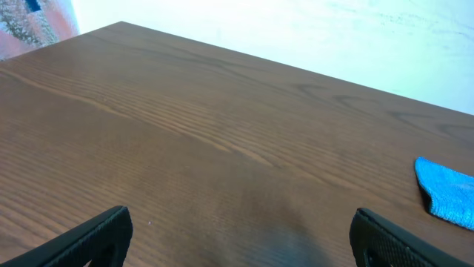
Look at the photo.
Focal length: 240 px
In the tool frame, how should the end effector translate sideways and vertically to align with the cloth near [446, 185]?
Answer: You'd move 29.3 centimetres right and 14.0 centimetres down.
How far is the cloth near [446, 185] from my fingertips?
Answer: Something like 38.1 centimetres.
